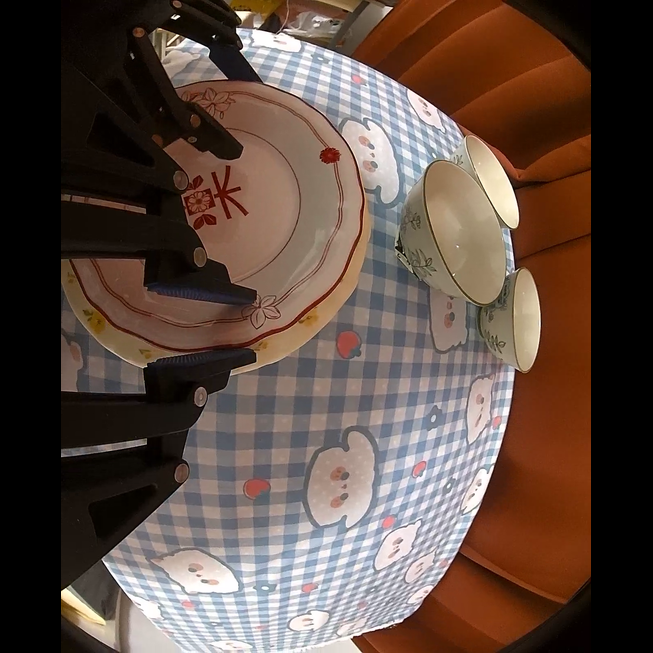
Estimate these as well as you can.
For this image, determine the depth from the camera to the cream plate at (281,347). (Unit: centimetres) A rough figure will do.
The camera is separated from the cream plate at (281,347) by 12 cm.
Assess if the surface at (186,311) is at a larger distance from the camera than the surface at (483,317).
no
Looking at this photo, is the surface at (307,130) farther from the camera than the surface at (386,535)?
no
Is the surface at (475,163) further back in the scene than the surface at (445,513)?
no
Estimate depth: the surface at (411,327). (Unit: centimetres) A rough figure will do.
The camera is separated from the surface at (411,327) by 23 cm.
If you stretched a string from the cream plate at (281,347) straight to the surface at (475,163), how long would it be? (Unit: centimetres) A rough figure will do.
The segment joining the cream plate at (281,347) and the surface at (475,163) has a length of 34 cm.
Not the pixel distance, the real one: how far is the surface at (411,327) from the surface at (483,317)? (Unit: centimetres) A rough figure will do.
The Euclidean distance from the surface at (411,327) to the surface at (483,317) measures 11 cm.
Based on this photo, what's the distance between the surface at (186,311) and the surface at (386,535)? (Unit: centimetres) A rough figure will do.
Between the surface at (186,311) and the surface at (386,535), the distance is 33 cm.
